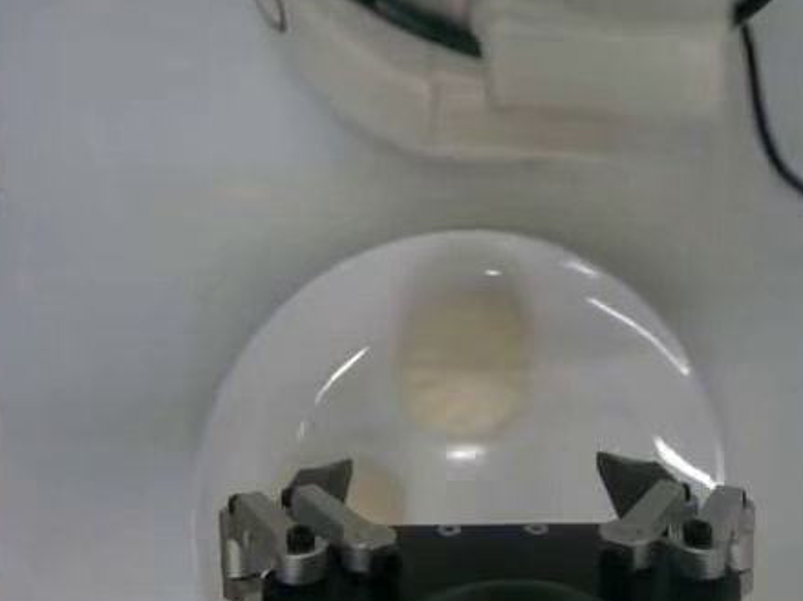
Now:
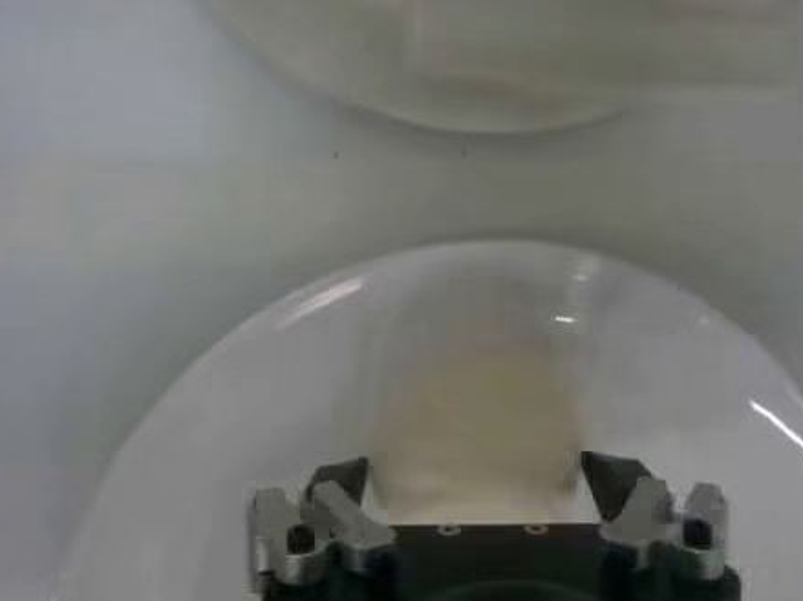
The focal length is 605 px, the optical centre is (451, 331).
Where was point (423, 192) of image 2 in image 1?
[433, 198]
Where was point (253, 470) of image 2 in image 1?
[318, 372]
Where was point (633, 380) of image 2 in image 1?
[568, 327]
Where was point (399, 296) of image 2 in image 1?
[416, 264]
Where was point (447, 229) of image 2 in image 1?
[448, 223]
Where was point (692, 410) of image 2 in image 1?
[606, 348]
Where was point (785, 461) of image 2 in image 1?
[667, 384]
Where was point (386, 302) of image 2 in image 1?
[408, 267]
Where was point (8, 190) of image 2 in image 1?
[165, 187]
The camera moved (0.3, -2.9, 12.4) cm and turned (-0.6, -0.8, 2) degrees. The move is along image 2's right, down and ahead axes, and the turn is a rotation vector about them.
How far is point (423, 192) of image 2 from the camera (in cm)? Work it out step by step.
Same point in image 1: (433, 198)
Lens distortion: small
With the camera's turn undone = (433, 198) rotated by (0.6, 0.8, -2) degrees = (437, 192)
Parallax in x = 437 - 423 = 14 px
Pixels from centre = 437 - 451 = -14 px
Depth = (focal length * move right - pixels from centre * move ahead) / parallax = (605 * 0.3 - (-14) * 12.4) / 14 = (181.5 - (-173.6)) / 14 = 355.1 / 14 = 25.4 cm
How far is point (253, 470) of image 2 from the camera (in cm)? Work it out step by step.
Same point in image 1: (318, 372)
Lens distortion: small
With the camera's turn undone = (318, 372) rotated by (0.6, 0.8, -2) degrees = (328, 370)
Parallax in y = 370 - 470 = -100 px
Pixels from centre = 370 - 331 = 39 px
Depth = (focal length * move down - pixels from centre * move ahead) / parallax = (605 * (-2.9) - 39 * 12.4) / (-100) = (-1754.5 - 483.6) / (-100) = -2238.1 / (-100) = 22.4 cm
